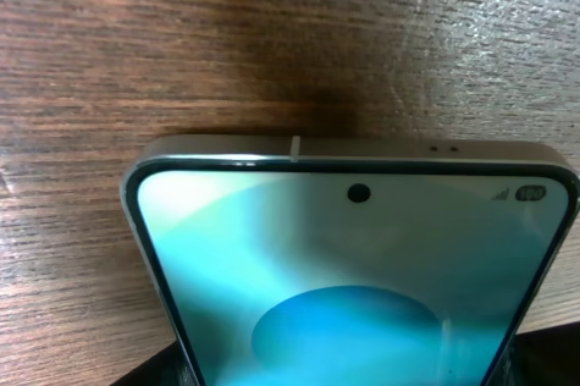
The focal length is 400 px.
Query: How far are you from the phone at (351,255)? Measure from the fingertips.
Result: 4.1 cm
